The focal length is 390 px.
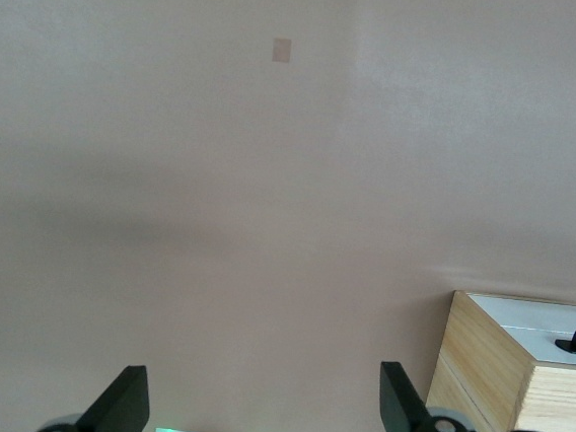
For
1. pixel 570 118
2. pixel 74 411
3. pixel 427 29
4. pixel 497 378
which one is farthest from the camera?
pixel 74 411

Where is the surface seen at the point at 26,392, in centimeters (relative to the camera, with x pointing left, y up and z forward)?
(43.3, -29.3, 64.4)

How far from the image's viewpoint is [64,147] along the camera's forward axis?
55.1 cm

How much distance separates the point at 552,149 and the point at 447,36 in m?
0.230

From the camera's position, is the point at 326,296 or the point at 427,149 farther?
the point at 326,296

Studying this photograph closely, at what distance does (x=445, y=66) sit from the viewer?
1.772ft

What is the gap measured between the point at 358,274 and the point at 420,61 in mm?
320

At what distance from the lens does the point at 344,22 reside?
0.523m

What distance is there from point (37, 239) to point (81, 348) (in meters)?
0.188

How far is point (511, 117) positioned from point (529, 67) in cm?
6.9

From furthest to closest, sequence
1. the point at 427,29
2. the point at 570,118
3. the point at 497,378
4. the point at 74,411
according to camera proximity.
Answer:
the point at 74,411 > the point at 570,118 > the point at 427,29 > the point at 497,378

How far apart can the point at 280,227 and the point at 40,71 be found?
15.29 inches

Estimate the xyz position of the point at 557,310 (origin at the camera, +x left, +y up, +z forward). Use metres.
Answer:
(-0.414, -0.146, 0.594)

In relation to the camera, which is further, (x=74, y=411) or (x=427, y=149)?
(x=74, y=411)

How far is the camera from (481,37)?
53.2 centimetres

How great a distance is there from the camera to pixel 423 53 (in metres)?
0.535

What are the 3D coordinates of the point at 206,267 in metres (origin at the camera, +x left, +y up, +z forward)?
(0.125, -0.078, 0.600)

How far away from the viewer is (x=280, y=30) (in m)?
0.523

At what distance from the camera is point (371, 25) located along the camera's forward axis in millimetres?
525

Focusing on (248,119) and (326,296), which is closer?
(248,119)

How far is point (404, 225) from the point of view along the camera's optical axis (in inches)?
23.38

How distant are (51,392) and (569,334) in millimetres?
791

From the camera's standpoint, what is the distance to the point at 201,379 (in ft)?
2.125
